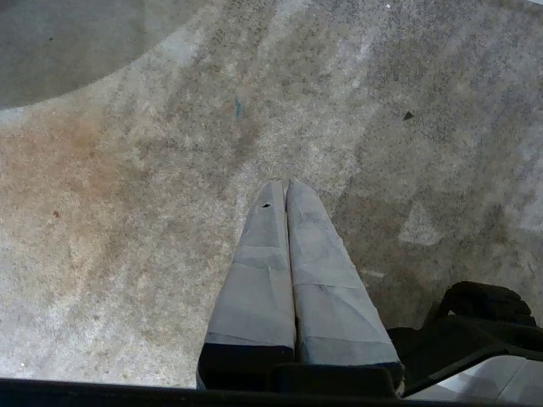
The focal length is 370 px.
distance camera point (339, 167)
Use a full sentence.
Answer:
The range from the camera to point (339, 167) is 56.0cm.
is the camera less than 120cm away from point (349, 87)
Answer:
Yes
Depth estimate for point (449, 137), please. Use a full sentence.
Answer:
The estimated depth of point (449, 137) from the camera is 56.2cm.
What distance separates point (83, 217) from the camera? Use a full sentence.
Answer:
Point (83, 217) is at a depth of 55.0cm.
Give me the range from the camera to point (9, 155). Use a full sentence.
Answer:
The z-distance from the camera to point (9, 155) is 53.1cm.
